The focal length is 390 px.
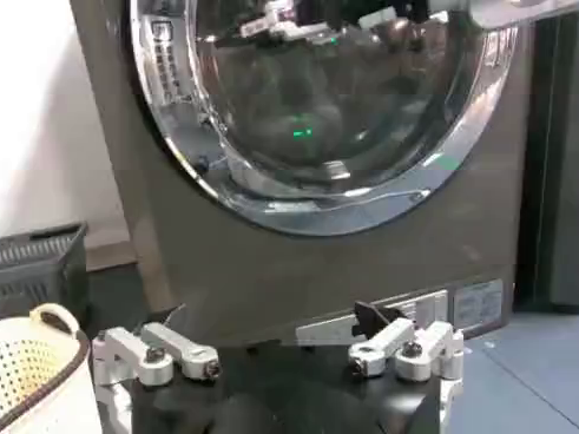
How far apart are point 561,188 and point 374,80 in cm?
40.7

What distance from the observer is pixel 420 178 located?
593 mm

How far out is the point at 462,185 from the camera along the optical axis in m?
0.66

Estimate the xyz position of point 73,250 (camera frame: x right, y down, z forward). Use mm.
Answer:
(-524, 81, 899)

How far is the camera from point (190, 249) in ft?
1.84

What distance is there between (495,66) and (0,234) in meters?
1.37

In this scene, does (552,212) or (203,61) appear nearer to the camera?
(203,61)

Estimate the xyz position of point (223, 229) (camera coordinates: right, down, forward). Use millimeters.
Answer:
(-98, 18, 567)

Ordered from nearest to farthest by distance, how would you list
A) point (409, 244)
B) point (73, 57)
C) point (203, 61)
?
point (203, 61)
point (409, 244)
point (73, 57)

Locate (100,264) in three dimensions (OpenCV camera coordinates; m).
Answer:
(-0.632, 0.160, 1.248)

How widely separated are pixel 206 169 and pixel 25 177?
97.3cm

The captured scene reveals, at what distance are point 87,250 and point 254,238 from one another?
911 mm

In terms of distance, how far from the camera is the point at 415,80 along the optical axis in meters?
0.60

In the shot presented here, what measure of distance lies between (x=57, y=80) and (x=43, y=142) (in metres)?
0.19

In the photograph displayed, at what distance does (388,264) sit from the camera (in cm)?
66.2

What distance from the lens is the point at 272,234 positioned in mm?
590

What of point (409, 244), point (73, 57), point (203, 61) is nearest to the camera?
point (203, 61)

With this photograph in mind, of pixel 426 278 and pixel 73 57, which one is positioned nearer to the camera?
pixel 426 278

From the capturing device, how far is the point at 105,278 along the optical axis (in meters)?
1.16

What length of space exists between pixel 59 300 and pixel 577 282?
1037 millimetres

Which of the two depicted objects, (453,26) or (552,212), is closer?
(453,26)

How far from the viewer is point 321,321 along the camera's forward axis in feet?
2.14

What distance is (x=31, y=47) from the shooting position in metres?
1.09
